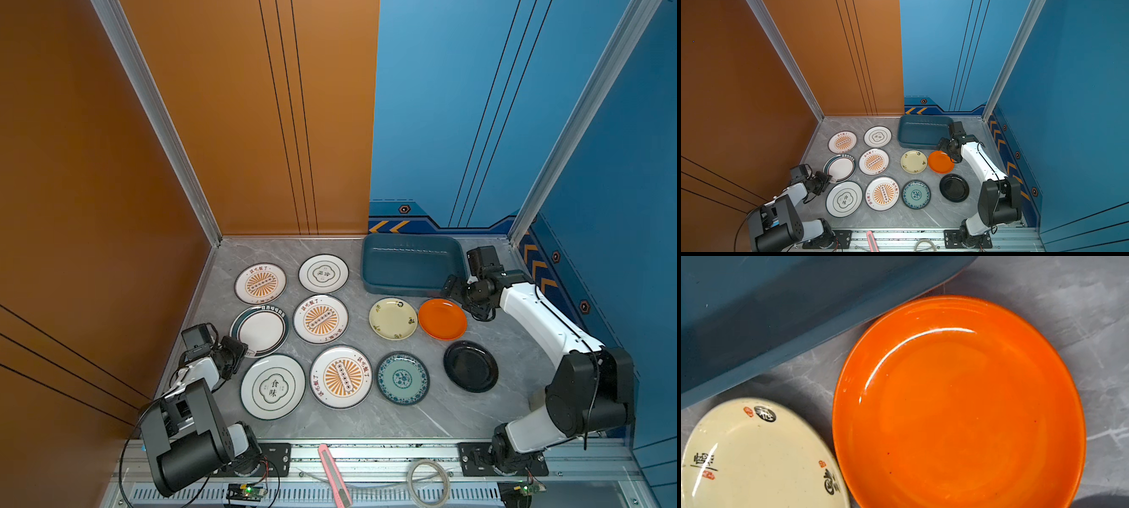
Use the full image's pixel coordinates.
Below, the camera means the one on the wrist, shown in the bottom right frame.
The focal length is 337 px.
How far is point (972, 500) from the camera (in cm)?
21.2
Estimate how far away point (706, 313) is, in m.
0.261
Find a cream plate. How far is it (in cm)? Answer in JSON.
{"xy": [763, 505], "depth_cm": 26.8}
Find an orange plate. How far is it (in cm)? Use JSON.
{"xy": [958, 428], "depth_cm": 21.4}
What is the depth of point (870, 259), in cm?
21.7
